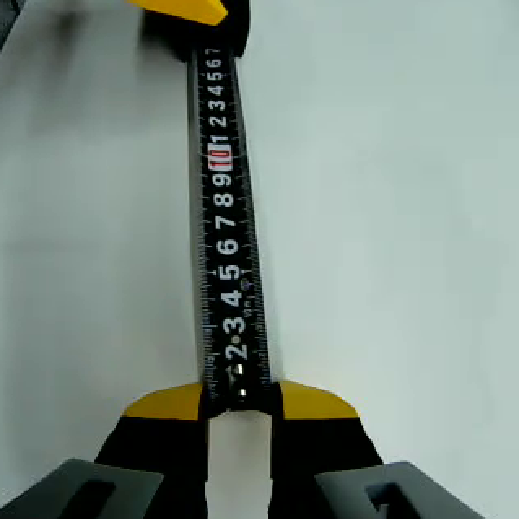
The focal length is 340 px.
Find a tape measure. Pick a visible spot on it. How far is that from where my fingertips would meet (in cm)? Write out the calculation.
Where the fingertips would meet: at (252, 369), depth ≈ 12.5 cm
Tape measure: at (235, 355), depth ≈ 11.0 cm
Forward = object depth - fingertip depth = 11.0 - 12.5 = -1.5 cm
Right of the fingertips ≈ -0.6 cm
Down from the fingertips ≈ -1.3 cm
Straight-line distance = sqrt(forward^2 + right^2 + down^2) = sqrt((-1.5)^2 + (-0.6)^2 + (-1.3)^2) = 2.1 cm
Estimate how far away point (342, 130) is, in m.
0.164
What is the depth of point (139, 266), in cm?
14.3
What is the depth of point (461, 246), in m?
0.142
